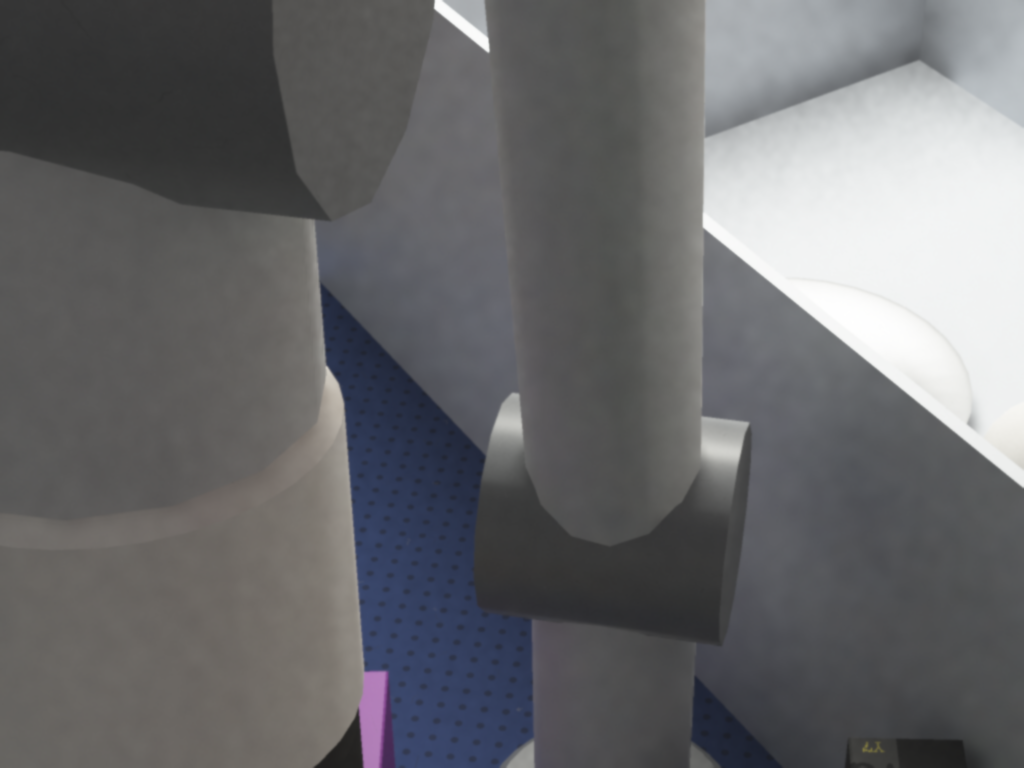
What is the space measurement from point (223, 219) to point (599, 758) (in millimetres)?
532

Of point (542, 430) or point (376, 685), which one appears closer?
point (542, 430)

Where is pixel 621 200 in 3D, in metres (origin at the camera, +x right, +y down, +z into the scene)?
(0.028, -0.048, 0.575)

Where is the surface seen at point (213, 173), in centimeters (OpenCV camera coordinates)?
(-3.1, -2.2, 23.2)

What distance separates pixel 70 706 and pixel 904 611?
0.522 metres

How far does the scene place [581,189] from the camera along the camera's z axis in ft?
1.876

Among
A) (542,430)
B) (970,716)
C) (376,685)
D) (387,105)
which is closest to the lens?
(387,105)

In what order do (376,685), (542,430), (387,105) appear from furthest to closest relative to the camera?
(376,685)
(542,430)
(387,105)

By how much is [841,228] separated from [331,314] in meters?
0.271

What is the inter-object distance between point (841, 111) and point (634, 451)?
2.087 ft

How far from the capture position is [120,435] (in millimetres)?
255

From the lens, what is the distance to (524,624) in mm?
939

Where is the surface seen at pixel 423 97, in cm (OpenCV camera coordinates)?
(-3.8, -12.3, 94.8)

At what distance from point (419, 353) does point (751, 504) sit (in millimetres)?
272

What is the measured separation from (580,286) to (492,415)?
0.405 m

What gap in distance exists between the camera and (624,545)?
0.689m

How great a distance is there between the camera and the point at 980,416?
40.81 inches

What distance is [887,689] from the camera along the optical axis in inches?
30.84

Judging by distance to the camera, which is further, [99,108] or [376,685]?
[376,685]

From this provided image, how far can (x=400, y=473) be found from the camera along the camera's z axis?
1017 mm

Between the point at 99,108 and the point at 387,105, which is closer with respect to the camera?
the point at 99,108

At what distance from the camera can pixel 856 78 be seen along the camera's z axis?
4.167 feet

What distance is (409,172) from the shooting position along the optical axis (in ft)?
3.242
